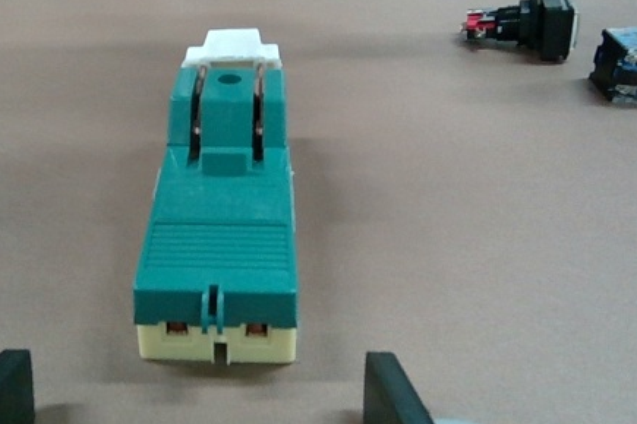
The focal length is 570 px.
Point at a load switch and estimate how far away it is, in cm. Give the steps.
Location: (215, 211)
Endpoints: (154, 197), (293, 197)
Span in the image = 293 − 154 = 139 px
Actual span ≈ 4.2 cm
Distance = focal length × actual span / span in the image = 570 × 4.2 / 139 = 17.2 cm
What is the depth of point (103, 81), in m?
0.320
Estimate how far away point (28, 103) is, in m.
0.297
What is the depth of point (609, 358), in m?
0.161
